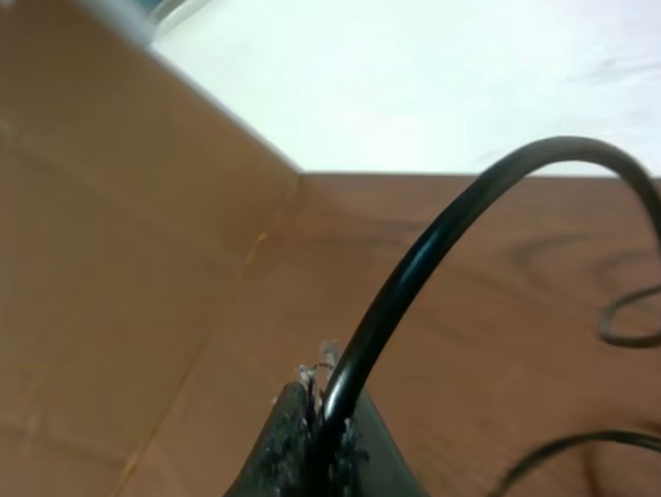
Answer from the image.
Is the camera more than 200 millimeters away from pixel (x=557, y=471)?
Yes
Is the camera more than 60 millimeters away from pixel (x=344, y=407)?
Yes
Is the camera more than 1000 millimeters away from pixel (x=520, y=264)?
No
Is the camera more than 200 millimeters away from pixel (x=621, y=11)?
Yes
Is the camera more than 300 millimeters away from pixel (x=425, y=131)?
Yes
Is the camera more than 700 millimeters away from pixel (x=649, y=268)?
No
